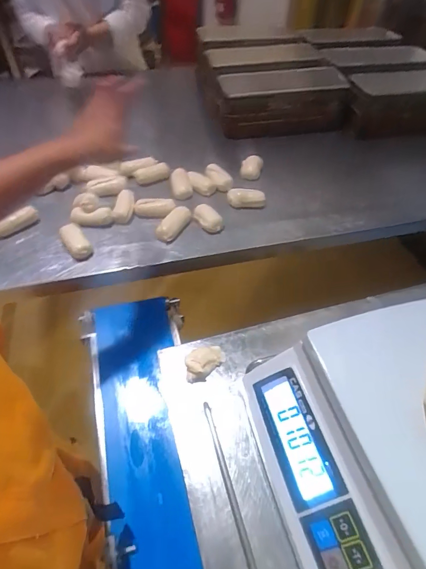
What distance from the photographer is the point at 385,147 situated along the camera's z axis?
1048 millimetres

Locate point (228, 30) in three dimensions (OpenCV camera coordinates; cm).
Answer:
(6.8, -115.4, 159.4)

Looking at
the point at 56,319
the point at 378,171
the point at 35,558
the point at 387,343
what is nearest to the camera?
the point at 35,558

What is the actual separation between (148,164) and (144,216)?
0.167 metres

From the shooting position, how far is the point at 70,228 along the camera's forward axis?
754 mm

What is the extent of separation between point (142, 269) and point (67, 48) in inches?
32.86

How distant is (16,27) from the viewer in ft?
5.539

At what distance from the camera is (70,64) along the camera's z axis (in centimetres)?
104.8

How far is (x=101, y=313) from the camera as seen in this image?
30.29 inches

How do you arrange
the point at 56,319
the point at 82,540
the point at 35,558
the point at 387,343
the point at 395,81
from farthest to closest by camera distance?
the point at 395,81 → the point at 56,319 → the point at 387,343 → the point at 82,540 → the point at 35,558

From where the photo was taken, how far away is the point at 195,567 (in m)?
0.543

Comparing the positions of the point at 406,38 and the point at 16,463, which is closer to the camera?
the point at 16,463

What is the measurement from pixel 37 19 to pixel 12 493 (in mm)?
1516

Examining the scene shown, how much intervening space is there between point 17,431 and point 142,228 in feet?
2.066

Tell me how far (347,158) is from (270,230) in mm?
527

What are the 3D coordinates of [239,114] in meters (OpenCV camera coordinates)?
(0.075, -0.478, 0.986)

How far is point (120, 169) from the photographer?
89.5cm

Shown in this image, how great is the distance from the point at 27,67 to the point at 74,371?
6.817 ft

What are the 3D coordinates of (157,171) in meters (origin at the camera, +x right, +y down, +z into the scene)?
(-0.142, -0.290, 0.898)

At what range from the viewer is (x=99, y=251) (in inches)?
29.95

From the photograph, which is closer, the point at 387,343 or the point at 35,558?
the point at 35,558

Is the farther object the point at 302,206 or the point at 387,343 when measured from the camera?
the point at 302,206

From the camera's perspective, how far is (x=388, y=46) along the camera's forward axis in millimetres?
1041
